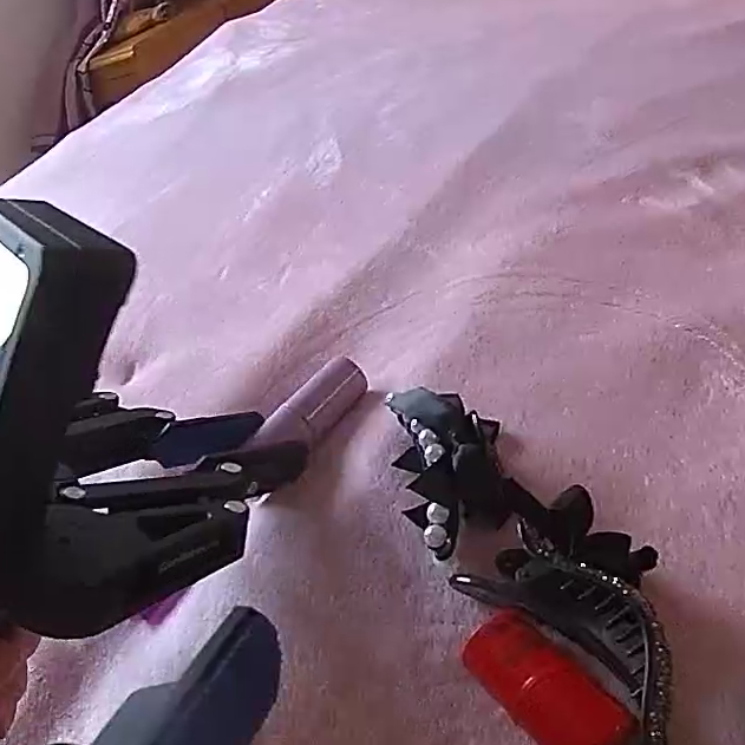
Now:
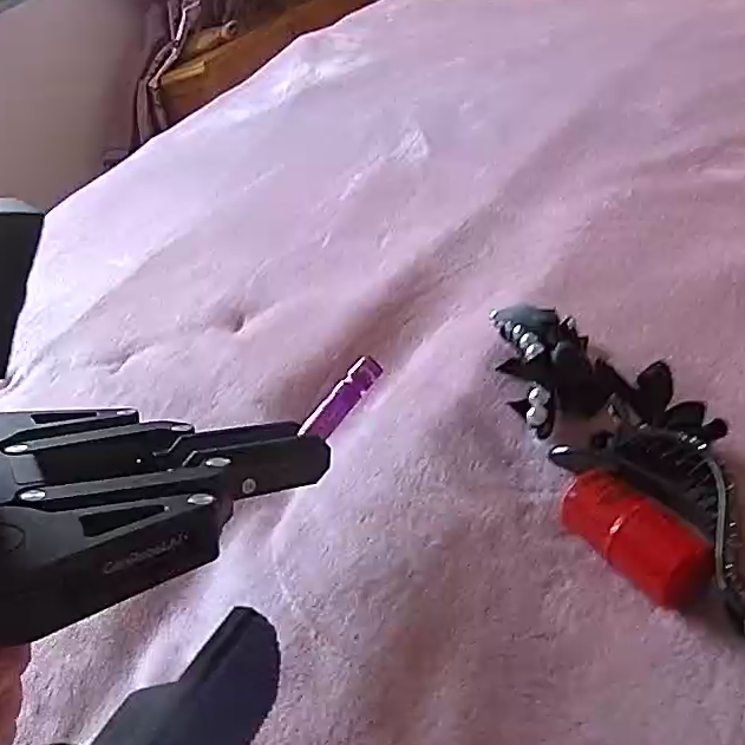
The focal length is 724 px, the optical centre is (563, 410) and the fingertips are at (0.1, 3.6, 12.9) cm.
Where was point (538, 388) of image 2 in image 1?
[435, 504]
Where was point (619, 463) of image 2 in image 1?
[529, 604]
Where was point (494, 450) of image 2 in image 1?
[389, 568]
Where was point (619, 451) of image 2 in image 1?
[529, 588]
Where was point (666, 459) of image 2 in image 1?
[583, 601]
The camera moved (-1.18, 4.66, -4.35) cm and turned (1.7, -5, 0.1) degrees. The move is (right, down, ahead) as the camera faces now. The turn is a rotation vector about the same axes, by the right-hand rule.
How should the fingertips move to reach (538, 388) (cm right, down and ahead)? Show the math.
Same point in image 1: (435, 504)
Lens distortion: small
Corrected for the turn = (435, 504) rotated by (-1.7, 5, -0.1) degrees = (499, 525)
Disparity in y = 525 - 388 = 137 px
Pixels from centre = 525 - 410 = 115 px
Depth = (focal length * move down - pixels from centre * move ahead) / disparity = (724 * 4.66 - 115 * (-4.35)) / 137 = (3373.84 - (-500.25)) / 137 = 3874.09 / 137 = 28.3 cm
Right of the camera = (x - centre x) * depth / focal length = (538 - 563) * 28.3 / 724 = -1.0 cm
Down from the camera = (y - centre y) * depth / focal length = (388 - 410) * 28.3 / 724 = -0.9 cm
From the fingertips = (right, down, depth) - fingertips = (-1.0, -0.9, 28.3) - (0.1, 3.6, 12.9) = (-1.1, -4.5, 15.4) cm
Between the fingers? no
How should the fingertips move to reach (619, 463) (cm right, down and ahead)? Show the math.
Same point in image 1: (529, 604)
Lens distortion: small
Corrected for the turn = (529, 604) rotated by (-1.7, 5, -0.1) degrees = (593, 627)
Disparity in y = 627 - 463 = 164 px
Pixels from centre = 627 - 410 = 217 px
Depth = (focal length * move down - pixels from centre * move ahead) / disparity = (724 * 4.66 - 217 * (-4.35)) / 164 = (3373.84 - (-943.95)) / 164 = 4317.79 / 164 = 26.3 cm
Right of the camera = (x - centre x) * depth / focal length = (619 - 563) * 26.3 / 724 = 2.0 cm
Down from the camera = (y - centre y) * depth / focal length = (463 - 410) * 26.3 / 724 = 1.9 cm
From the fingertips = (right, down, depth) - fingertips = (2.0, 1.9, 26.3) - (0.1, 3.6, 12.9) = (1.9, -1.7, 13.4) cm
Between the fingers? no
